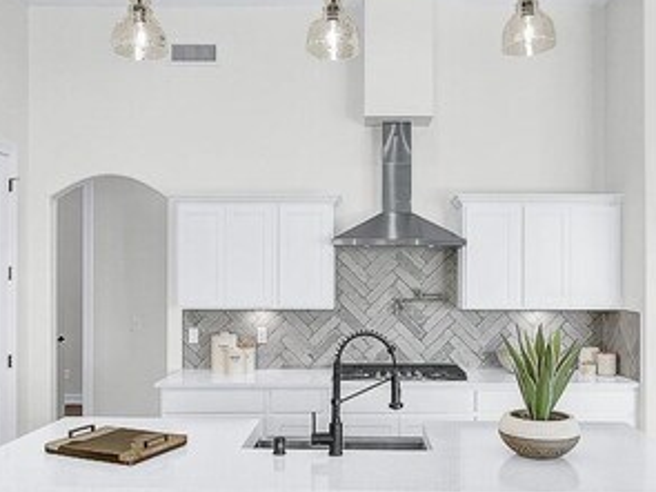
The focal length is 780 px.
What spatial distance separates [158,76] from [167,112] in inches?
10.4

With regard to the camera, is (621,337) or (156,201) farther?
(156,201)

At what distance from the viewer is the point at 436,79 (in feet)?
18.8

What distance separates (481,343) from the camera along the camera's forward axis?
5.63 meters

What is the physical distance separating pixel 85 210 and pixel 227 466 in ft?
18.8

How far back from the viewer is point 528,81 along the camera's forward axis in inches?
225

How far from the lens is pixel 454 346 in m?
5.65

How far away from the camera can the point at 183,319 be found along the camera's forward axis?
226 inches

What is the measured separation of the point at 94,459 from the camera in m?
2.60

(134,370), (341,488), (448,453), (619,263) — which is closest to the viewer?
(341,488)

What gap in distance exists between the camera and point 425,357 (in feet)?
18.5

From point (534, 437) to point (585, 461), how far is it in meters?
0.22

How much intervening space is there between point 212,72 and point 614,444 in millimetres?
4095

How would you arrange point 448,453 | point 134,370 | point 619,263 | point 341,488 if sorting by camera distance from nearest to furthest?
point 341,488 < point 448,453 < point 619,263 < point 134,370

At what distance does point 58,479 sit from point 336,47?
72.9 inches

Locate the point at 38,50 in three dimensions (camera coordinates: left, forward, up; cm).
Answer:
(210, 596, 141)

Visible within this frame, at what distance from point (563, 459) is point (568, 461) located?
38mm

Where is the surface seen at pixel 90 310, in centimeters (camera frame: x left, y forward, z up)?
(234, 784, -65)

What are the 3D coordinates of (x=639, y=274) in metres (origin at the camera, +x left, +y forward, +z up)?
(-2.06, 5.03, -0.19)

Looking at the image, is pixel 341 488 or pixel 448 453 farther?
pixel 448 453

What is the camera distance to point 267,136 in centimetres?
580

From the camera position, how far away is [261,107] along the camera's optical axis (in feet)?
19.1
